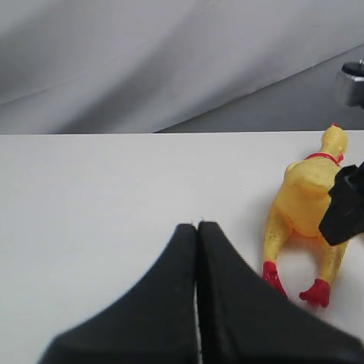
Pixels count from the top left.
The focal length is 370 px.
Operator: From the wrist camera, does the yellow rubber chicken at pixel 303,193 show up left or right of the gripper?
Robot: right
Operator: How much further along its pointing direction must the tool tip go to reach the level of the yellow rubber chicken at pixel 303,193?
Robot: around 9.1 inches
